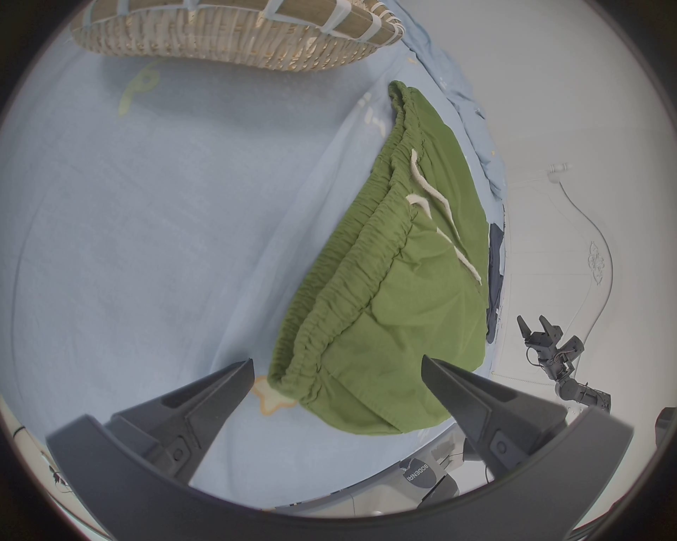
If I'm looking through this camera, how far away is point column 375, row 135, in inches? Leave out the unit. 6.0
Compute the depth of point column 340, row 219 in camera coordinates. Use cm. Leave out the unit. 12.9
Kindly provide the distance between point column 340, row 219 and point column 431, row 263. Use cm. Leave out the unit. 7.7
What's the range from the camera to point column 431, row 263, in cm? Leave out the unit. 13.2
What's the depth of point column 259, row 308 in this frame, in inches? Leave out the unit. 3.7
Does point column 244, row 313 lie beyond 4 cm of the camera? Yep.
